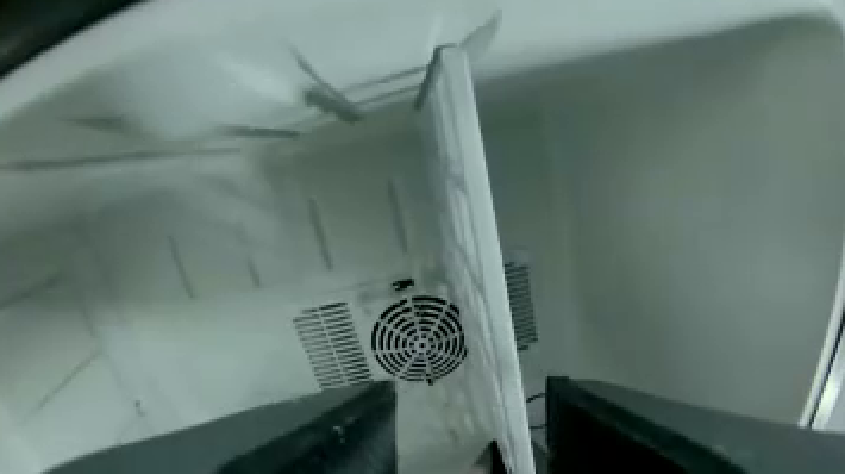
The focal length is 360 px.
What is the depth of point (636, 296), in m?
0.215
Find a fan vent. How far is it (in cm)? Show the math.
Location: (420, 334)
Edge pixels: (370, 339), (462, 339)
Span in pixels = 462 - 370 = 92 px
Real span ≈ 7.7 cm
Depth = focal length × real span / span in pixels = 360 × 7.7 / 92 = 30.1 cm
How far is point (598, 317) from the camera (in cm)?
26.9
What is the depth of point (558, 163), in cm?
27.7
